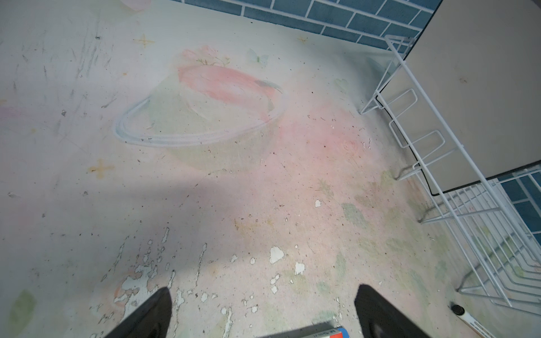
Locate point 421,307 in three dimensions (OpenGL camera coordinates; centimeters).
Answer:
(23.6, -16.9, -28.1)

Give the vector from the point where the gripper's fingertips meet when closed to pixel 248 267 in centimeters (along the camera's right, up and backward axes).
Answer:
(-1.7, -4.3, -13.7)

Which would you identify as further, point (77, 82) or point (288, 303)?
point (77, 82)

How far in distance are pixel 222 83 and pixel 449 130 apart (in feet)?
1.141

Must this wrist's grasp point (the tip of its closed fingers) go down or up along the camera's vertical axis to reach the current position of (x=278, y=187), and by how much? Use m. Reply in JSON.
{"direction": "up", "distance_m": 0.046}

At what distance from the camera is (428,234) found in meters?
0.337

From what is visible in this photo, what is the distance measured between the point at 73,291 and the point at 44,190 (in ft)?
0.344

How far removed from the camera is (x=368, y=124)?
1.312 feet

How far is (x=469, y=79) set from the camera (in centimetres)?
26.1

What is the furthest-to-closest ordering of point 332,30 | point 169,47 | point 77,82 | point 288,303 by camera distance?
1. point 332,30
2. point 169,47
3. point 77,82
4. point 288,303

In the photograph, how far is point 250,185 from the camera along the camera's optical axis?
0.270m

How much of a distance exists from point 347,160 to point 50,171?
0.411 m

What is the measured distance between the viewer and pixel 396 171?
37.2cm

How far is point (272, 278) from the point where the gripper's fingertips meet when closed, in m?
0.152

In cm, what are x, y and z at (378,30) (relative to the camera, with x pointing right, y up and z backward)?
(32.3, 40.4, -53.0)

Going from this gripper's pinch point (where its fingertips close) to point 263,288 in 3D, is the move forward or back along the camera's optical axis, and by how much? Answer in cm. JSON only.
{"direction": "forward", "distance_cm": 13.3}

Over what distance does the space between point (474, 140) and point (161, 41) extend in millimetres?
508

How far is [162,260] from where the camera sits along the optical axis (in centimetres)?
20.8

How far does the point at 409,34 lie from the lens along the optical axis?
1.842 ft

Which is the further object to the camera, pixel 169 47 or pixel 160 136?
pixel 169 47

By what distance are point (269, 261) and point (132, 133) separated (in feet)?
0.775

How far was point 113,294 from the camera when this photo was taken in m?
0.186

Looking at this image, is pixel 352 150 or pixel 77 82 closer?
pixel 77 82

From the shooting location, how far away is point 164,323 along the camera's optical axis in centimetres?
8.5

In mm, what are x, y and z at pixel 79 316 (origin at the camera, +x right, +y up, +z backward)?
(-170, -113, -174)

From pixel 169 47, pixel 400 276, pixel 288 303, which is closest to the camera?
pixel 288 303

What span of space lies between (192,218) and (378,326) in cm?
20.6
